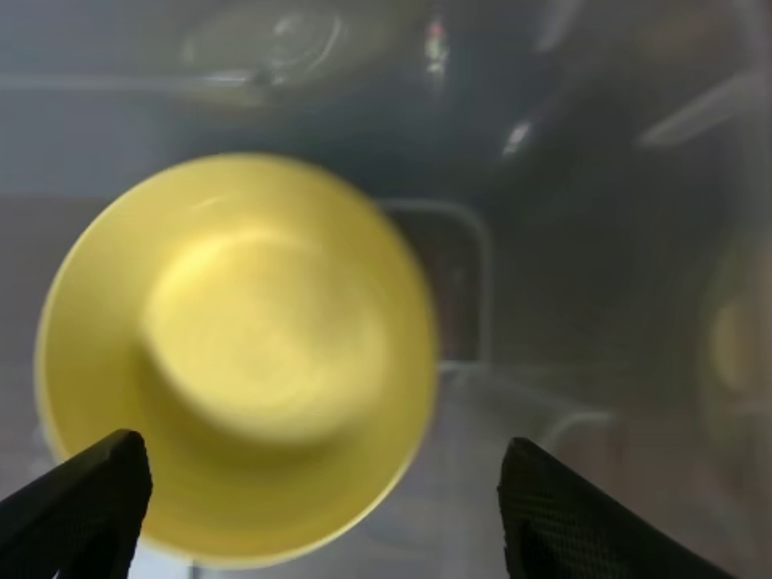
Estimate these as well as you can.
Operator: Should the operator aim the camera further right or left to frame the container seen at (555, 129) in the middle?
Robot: right
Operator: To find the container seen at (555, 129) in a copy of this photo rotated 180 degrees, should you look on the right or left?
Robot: left
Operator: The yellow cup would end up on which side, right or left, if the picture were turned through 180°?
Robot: right
